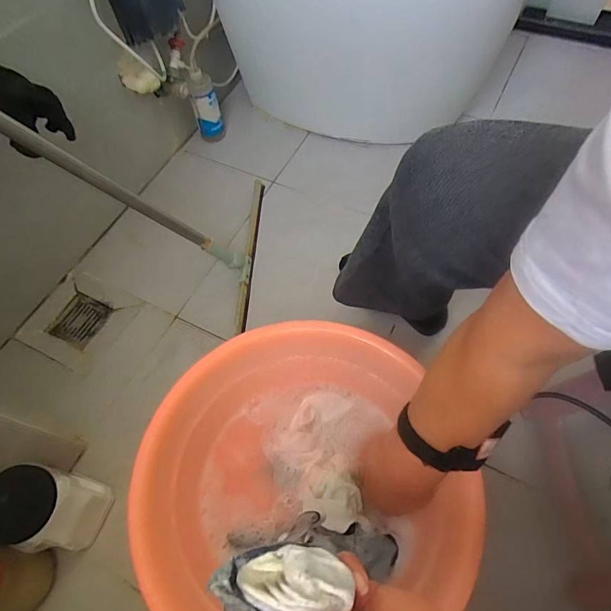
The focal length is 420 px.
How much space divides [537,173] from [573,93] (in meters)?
1.02

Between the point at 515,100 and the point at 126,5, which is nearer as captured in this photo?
the point at 126,5

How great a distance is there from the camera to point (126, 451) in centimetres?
72.3

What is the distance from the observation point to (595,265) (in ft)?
0.68

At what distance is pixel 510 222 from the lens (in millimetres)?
363

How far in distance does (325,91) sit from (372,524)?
969 mm

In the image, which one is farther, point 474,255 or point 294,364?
point 294,364

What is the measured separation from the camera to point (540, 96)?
3.620ft

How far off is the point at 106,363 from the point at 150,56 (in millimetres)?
605

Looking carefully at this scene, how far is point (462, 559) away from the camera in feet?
1.35

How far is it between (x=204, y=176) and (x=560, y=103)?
3.109ft

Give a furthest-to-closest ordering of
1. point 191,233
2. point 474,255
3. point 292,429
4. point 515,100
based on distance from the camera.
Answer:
1. point 515,100
2. point 191,233
3. point 292,429
4. point 474,255

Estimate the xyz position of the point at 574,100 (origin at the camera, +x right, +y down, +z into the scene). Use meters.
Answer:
(0.710, -0.543, 1.100)

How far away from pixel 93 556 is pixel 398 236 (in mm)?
656

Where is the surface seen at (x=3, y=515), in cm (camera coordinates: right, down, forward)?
(-37.4, 26.1, 51.5)

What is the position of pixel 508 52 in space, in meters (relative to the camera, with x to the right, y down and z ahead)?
(0.595, -0.742, 1.218)

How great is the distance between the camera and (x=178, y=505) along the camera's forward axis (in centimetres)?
49.3

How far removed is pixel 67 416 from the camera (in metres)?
0.74

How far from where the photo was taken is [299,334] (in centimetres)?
54.4

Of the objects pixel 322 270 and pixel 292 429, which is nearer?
pixel 292 429

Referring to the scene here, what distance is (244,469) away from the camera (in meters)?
0.55

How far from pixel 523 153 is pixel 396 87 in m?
0.77

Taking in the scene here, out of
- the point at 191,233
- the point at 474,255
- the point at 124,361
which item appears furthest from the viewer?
the point at 124,361
